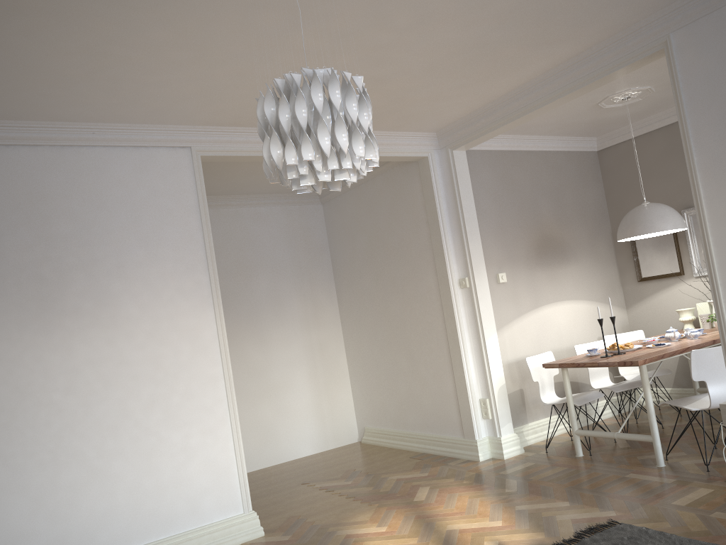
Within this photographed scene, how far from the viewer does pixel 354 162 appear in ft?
6.04

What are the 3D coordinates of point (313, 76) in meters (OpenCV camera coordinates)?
(-0.15, -0.61, 1.87)

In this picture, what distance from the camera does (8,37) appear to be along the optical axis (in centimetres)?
277

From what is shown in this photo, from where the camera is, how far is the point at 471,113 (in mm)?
4964

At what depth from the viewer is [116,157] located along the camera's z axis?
4.06 meters

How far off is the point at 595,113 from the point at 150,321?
4.14 m

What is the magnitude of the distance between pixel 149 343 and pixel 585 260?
4291 millimetres

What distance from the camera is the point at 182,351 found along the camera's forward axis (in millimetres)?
4115

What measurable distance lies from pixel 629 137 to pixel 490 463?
353cm

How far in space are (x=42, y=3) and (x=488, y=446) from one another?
4.39 meters

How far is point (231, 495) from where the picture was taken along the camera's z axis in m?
4.15

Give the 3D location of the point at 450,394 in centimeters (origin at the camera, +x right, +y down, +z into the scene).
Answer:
(77, 98, 551)

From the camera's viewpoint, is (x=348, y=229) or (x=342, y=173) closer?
(x=342, y=173)

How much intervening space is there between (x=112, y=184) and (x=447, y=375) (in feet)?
10.3

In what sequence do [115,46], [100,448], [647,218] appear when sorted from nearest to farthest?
1. [115,46]
2. [100,448]
3. [647,218]

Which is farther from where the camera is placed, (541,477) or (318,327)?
(318,327)

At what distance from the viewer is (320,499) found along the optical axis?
4.84 meters

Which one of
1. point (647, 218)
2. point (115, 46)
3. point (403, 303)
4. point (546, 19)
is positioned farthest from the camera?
point (403, 303)

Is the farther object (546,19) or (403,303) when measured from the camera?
(403,303)

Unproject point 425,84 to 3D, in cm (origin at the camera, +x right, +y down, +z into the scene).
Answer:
(41, -131, 418)

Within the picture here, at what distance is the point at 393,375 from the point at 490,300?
141 cm

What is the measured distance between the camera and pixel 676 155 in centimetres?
590

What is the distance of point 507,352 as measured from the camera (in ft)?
18.3
